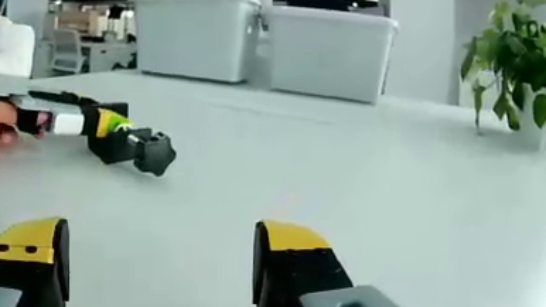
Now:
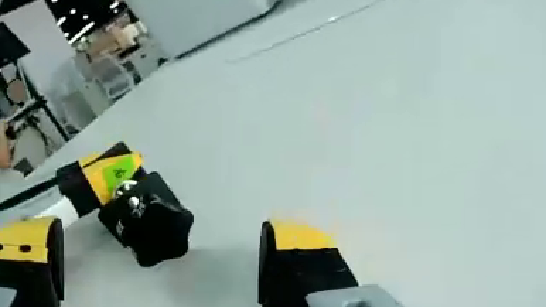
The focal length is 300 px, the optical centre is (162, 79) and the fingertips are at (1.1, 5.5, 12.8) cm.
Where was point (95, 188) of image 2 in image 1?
[100, 123]
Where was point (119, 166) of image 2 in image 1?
[120, 115]
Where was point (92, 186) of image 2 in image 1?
[100, 120]
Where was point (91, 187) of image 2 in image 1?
[99, 120]
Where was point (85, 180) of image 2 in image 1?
[98, 113]
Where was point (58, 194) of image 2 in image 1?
[78, 111]
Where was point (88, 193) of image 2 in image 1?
[96, 122]
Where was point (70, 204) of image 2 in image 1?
[81, 121]
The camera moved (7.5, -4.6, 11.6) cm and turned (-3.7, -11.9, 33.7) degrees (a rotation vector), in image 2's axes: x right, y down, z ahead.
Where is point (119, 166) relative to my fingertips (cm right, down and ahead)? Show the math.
Match in image 1: (120, 115)
Lens distortion: small
With the camera's turn undone = (120, 115) rotated by (3.7, 11.9, -33.7) degrees = (200, 96)
Disparity in x = 200 - 119 = 81 px
Pixels from centre = 200 - 162 = 38 px
Depth = (focal length · move right - pixels from centre · move ahead) / disparity = (300 · 7.5 - 38 · 11.6) / 81 = (2250 - 440.8) / 81 = 1809.2 / 81 = 22.3 cm
Right of the camera ≈ -3.3 cm
Down from the camera ≈ 6.7 cm
From the fingertips = (right, down, depth) - fingertips = (-3.3, 6.7, 22.3) - (1.1, 5.5, 12.8) = (-4.4, 1.2, 9.5) cm
Between the fingers? no
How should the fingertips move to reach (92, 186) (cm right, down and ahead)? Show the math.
Match in image 1: (100, 120)
Lens distortion: small
With the camera's turn undone = (100, 120) rotated by (3.7, 11.9, -33.7) degrees = (187, 110)
Disparity in x = 187 - 92 = 95 px
Pixels from centre = 187 - 162 = 25 px
Depth = (focal length · move right - pixels from centre · move ahead) / disparity = (300 · 7.5 - 25 · 11.6) / 95 = (2250 - 290) / 95 = 1960 / 95 = 20.6 cm
Right of the camera ≈ -5.1 cm
Down from the camera ≈ 7.8 cm
From the fingertips = (right, down, depth) - fingertips = (-5.1, 7.8, 20.6) - (1.1, 5.5, 12.8) = (-6.2, 2.3, 7.8) cm
Between the fingers? no
